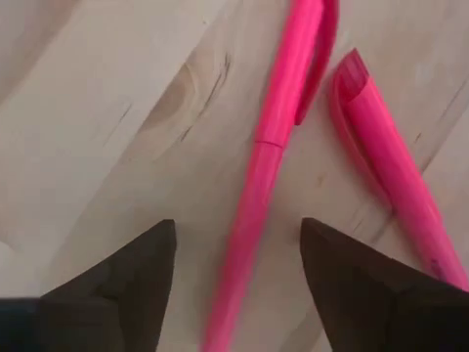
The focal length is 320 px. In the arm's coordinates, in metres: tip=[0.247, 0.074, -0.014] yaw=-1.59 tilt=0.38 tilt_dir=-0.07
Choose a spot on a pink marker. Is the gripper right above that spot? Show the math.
Pink marker: at (263, 185)
Going straight down, the gripper lands at: (239, 231)
Error right in the image ≈ 0.008 m
Error up in the image ≈ 0.016 m
Image right, in the arm's axes = (cos(yaw), sin(yaw)) = (cos(-1.59), sin(-1.59)) = (-0.019, -1.000)
Image up, in the arm's axes = (-sin(yaw), cos(yaw)) = (1.000, -0.019)
Move = error right × image right + error up × image up = 0.008 × (-0.019, -1.000) + 0.016 × (1.000, -0.019) = (0.016, -0.008) m
Goal = tip + move = (0.247, 0.074) + (0.016, -0.008) = (0.263, 0.066) m
Distance to move = √(0.016² + (-0.008)²) = 0.018 m
Lined up (within 0.02 m)? 0.018 < 0.02, so yes
